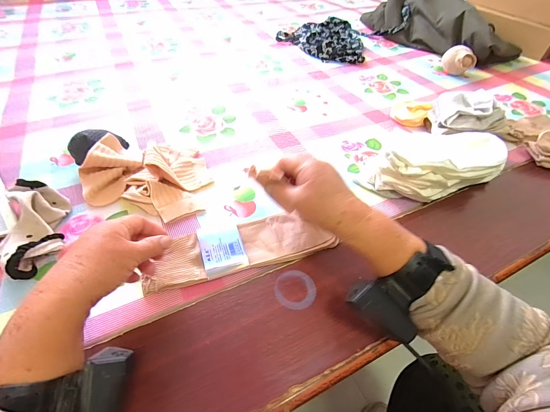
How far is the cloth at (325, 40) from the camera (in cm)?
95.2
